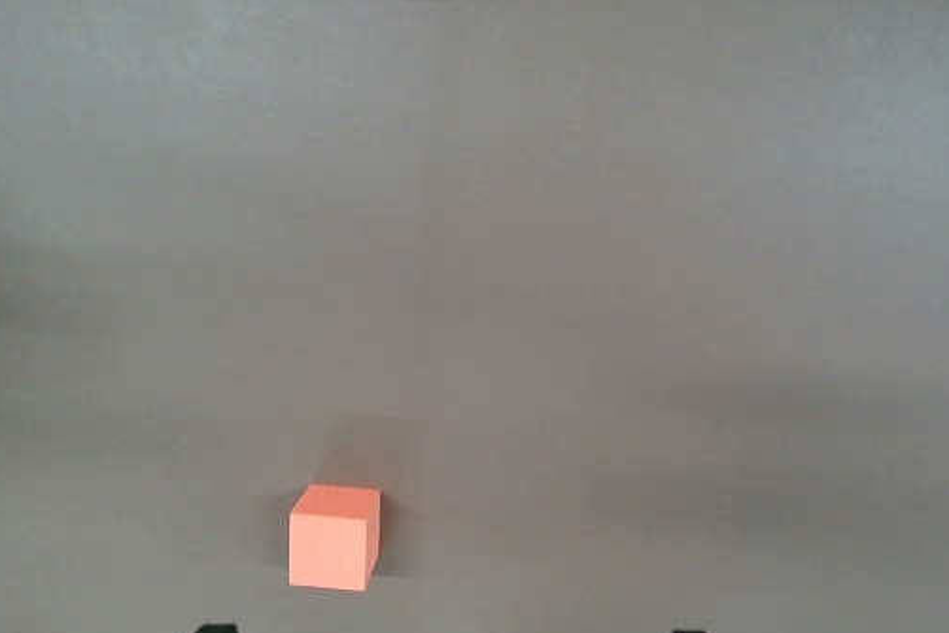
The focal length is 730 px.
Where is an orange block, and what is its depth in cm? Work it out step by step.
Position in the image: (335, 539)
Edges: (334, 486), (334, 588)
Size in pixels = 588 − 486 = 102 px
True size ≈ 8.3 cm
Distance = focal length × true size ÷ size in pixels = 730 × 8.3 ÷ 102 = 59.4 cm
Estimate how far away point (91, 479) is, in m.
0.622
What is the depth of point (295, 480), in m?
0.622
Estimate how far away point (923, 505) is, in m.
0.626
